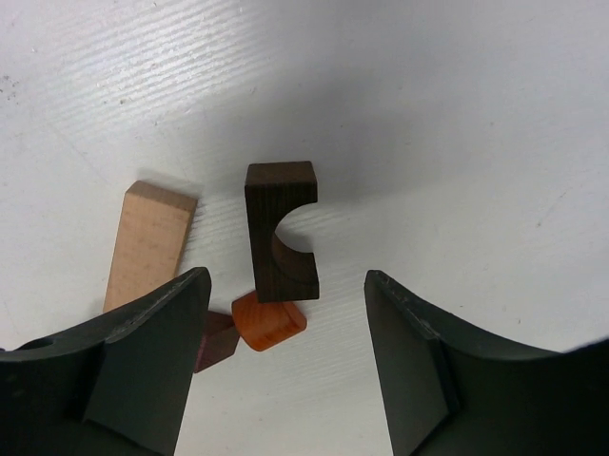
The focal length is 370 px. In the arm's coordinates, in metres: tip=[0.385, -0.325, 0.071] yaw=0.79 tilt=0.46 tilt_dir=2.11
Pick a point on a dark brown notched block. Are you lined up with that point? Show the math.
Dark brown notched block: at (278, 187)
Going straight down, the gripper lands at: (281, 238)
Gap right in the image ≈ -0.003 m
Gap up in the image ≈ 0.031 m
Image right, in the arm's axes = (cos(yaw), sin(yaw)) = (cos(0.79), sin(0.79)) = (0.704, 0.710)
Image up, in the arm's axes = (-sin(yaw), cos(yaw)) = (-0.710, 0.704)
Move = gap right × image right + gap up × image up = -0.003 × (0.704, 0.710) + 0.031 × (-0.710, 0.704) = (-0.024, 0.020) m
Target = tip + move = (0.385, -0.325) + (-0.024, 0.020) = (0.361, -0.305) m
Length of the move = √((-0.024)² + 0.020²) = 0.031 m
Lined up (within 0.02 m)? 0.031 ≥ 0.02, so no
